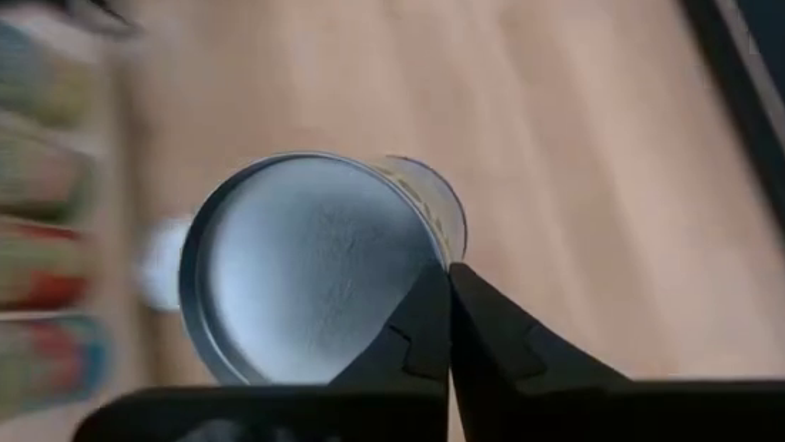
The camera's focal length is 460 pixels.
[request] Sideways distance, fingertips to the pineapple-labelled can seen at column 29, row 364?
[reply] 25.8 centimetres to the left
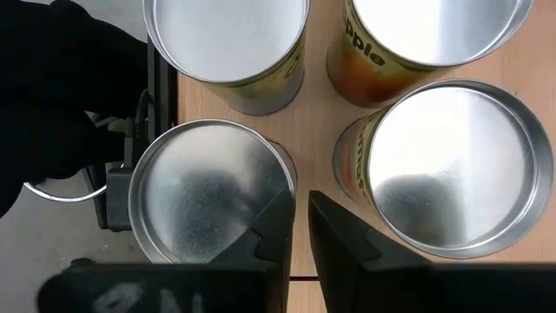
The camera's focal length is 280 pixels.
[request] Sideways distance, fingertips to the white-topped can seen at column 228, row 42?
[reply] 3.2 centimetres to the left
